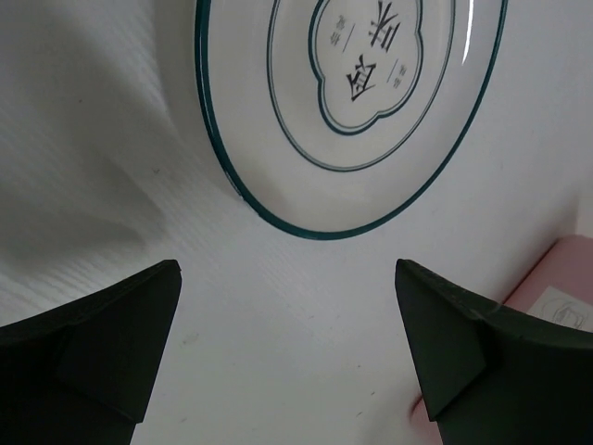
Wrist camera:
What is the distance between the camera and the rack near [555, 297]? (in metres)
0.460
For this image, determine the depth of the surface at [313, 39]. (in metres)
0.151
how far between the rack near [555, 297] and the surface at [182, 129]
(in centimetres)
50.8
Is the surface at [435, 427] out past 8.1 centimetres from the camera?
Yep
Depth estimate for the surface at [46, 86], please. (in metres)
0.110
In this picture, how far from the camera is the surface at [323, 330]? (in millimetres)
262
